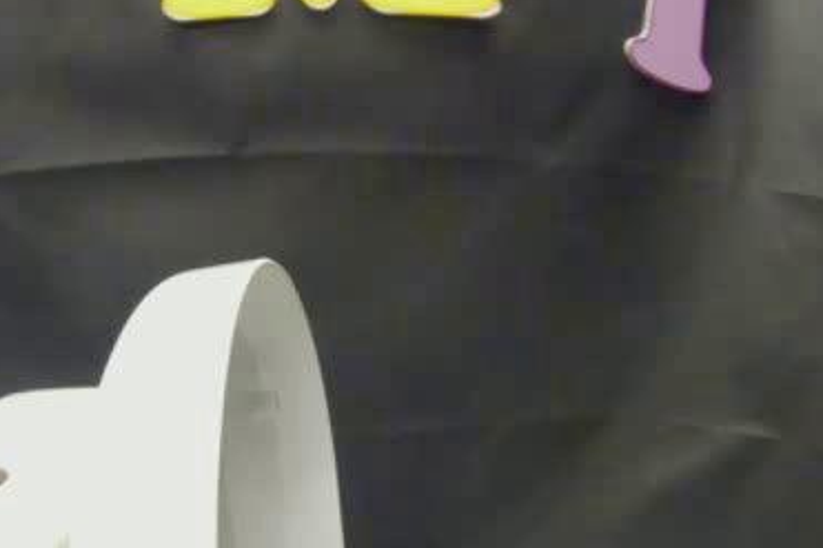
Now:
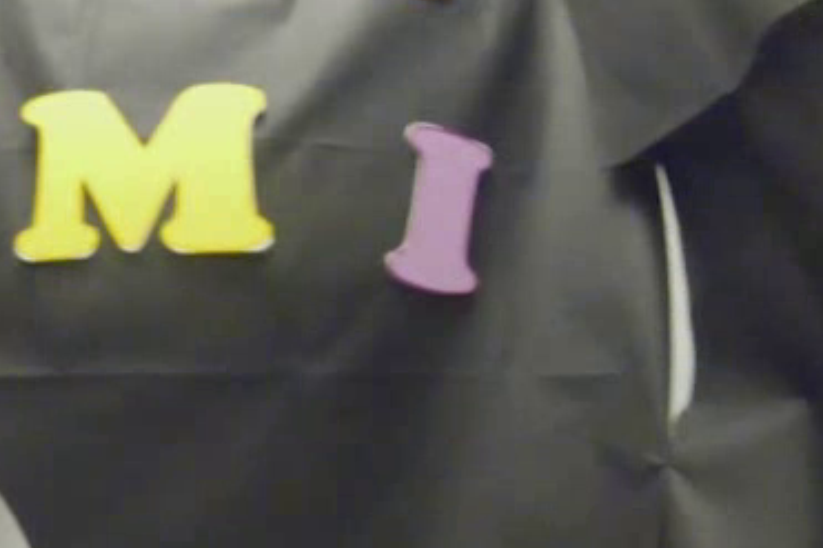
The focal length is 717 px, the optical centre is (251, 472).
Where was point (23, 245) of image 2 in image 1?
[173, 2]
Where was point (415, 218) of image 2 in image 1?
[652, 8]
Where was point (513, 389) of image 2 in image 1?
[752, 205]
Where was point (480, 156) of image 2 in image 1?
out of view
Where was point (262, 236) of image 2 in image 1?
[487, 1]
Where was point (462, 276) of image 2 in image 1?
[699, 75]
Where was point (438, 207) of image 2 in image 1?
[672, 1]
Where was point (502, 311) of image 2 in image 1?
[736, 119]
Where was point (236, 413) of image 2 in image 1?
[455, 206]
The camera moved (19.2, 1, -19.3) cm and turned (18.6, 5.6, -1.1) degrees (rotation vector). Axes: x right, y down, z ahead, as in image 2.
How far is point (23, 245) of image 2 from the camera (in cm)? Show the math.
In image 1: (173, 2)
Lens distortion: too large to triangulate
Depth by eye ≈ 98.5 cm
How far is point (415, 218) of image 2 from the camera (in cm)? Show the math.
In image 1: (652, 8)
Lens distortion: too large to triangulate
Depth by eye ≈ 101.3 cm
